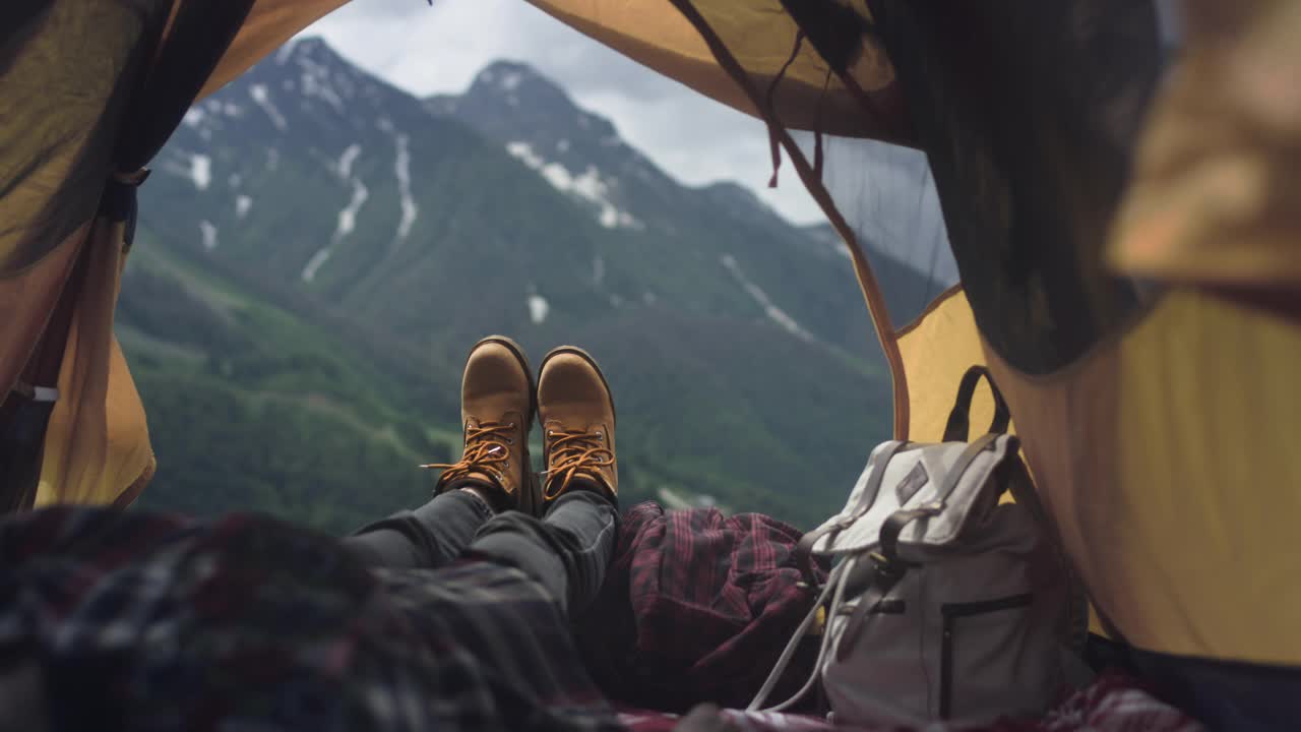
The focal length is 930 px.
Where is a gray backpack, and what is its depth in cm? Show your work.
Pixel: (939, 585)
Endpoints: (906, 723), (986, 371)
Size in pixels = sqrt((986 - 906)^2 + (723 - 371)^2) = 361 px
Real size: about 42.5 cm
Distance from the camera = focal length * real size / size in pixels = 930 * 42.5 / 361 = 109.5 cm
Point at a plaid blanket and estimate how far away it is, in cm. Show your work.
Pixel: (697, 610)
Endpoints: (583, 654), (820, 570)
Size in pixels = sqrt((820 - 583)^2 + (654 - 570)^2) = 251 px
Real size: about 36.0 cm
Distance from the camera = focal length * real size / size in pixels = 930 * 36.0 / 251 = 133.4 cm
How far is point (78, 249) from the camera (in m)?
1.444
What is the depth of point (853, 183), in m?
1.456
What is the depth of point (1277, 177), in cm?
68.7
